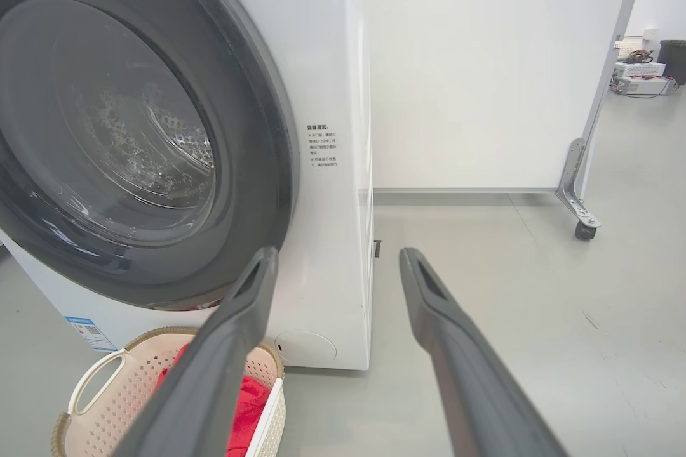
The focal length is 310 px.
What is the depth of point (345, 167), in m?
0.34
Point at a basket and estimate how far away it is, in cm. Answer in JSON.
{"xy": [90, 429], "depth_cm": 43.8}
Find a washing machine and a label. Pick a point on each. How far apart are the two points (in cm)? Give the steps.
Washing machine: pixel (68, 125), depth: about 39.9 cm
Label: pixel (322, 138), depth: about 32.5 cm
Offset across the image: about 33.9 cm
Depth offset = 39.9 - 32.5 = 7.4 cm
Total distance = sqrt(offset across the image^2 + depth offset^2) = sqrt(33.9^2 + 7.4^2) = 34.7 cm
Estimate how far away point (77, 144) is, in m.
0.41
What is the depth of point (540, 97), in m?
0.81
